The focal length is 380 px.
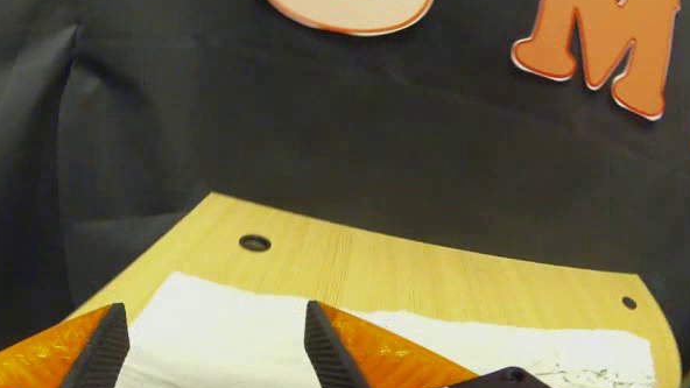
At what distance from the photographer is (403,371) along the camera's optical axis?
0.103m

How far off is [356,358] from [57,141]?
67.4 centimetres

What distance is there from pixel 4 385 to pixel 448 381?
4.82 inches

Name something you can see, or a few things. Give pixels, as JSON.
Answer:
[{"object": "table", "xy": [405, 261]}]

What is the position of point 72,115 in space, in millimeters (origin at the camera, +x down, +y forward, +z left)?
(-156, 521, 479)

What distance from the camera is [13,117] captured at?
1.310 feet

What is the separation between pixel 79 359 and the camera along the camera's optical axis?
81 millimetres

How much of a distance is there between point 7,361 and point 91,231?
0.698 metres

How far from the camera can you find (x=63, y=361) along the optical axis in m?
0.077

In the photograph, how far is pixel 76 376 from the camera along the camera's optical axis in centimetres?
7.2

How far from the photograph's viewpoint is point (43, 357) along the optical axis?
76 millimetres

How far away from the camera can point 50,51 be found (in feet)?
1.398

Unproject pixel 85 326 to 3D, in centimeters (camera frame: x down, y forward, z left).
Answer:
(5.8, 10.2, 8.6)

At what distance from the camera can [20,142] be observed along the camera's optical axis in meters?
0.427
